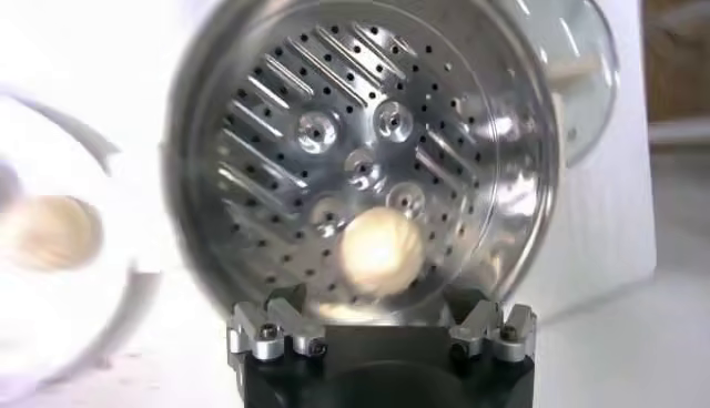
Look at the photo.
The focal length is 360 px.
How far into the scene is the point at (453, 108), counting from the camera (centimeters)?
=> 34.6
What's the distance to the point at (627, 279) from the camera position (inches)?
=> 22.9
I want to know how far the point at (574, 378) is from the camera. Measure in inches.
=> 16.9
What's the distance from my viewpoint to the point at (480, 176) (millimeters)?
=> 349
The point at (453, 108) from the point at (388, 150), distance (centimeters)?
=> 7.4
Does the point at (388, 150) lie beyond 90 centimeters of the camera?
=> No
